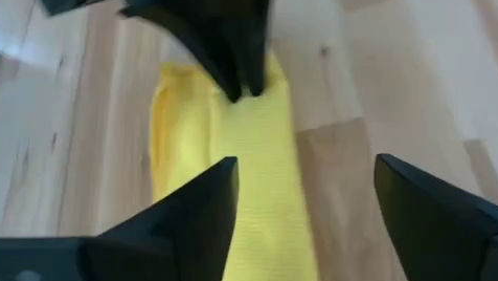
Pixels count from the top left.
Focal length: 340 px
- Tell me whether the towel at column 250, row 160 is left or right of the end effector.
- left
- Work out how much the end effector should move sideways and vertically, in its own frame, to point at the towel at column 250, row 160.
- left: 0.9 inches / down: 1.4 inches
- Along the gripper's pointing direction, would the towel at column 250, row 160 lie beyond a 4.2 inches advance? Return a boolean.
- false
